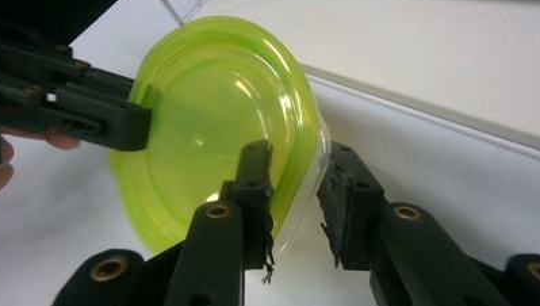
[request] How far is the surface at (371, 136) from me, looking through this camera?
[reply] 17.1 cm.
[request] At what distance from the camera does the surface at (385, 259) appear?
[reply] 7.1 cm.
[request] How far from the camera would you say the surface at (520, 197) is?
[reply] 13.0 cm.
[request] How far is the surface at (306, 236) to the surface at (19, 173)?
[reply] 29.9 cm.
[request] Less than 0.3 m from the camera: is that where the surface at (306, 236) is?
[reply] Yes.
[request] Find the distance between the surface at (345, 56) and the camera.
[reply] 18.9 cm.
